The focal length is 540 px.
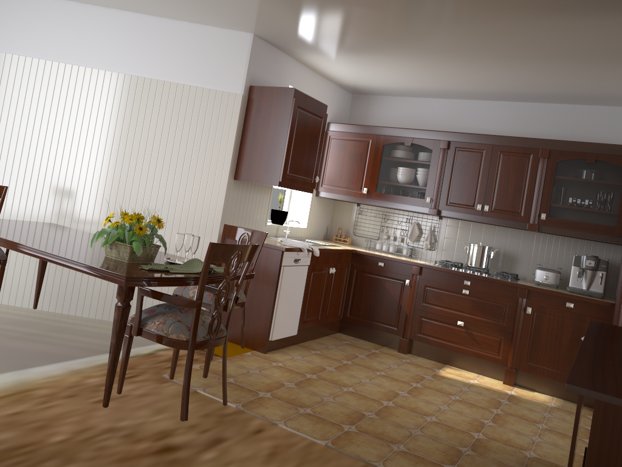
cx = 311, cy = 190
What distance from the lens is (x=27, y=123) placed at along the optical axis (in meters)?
4.24

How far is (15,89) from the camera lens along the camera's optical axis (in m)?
4.24

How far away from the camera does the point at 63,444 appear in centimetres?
226

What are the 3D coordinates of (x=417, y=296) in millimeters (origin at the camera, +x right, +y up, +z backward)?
(946, -939, -4766)

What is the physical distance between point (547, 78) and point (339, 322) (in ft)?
9.21

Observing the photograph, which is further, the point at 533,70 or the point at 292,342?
the point at 292,342

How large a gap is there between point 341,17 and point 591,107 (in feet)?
8.50

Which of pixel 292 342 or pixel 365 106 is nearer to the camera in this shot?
pixel 292 342

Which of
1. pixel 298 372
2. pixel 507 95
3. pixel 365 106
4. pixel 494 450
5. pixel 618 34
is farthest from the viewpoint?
pixel 365 106

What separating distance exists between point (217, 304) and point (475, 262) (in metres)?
3.04

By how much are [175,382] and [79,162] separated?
6.62 feet

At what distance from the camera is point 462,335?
14.9 ft

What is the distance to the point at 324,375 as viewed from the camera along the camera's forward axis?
12.3ft

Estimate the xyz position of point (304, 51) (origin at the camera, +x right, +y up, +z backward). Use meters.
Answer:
(-0.06, 1.19, -4.61)

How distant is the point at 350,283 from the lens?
5.10m

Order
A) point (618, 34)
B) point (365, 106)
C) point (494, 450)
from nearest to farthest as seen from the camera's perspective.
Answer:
1. point (494, 450)
2. point (618, 34)
3. point (365, 106)

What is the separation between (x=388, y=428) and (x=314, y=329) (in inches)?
68.7

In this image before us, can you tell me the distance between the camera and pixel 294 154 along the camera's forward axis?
425cm

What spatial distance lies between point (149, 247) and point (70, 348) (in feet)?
4.77

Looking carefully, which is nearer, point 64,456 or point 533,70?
point 64,456

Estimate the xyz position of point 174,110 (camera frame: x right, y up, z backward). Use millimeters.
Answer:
(-1094, 635, -4290)

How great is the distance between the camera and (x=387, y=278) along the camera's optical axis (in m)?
4.93

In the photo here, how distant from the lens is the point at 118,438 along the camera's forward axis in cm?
239
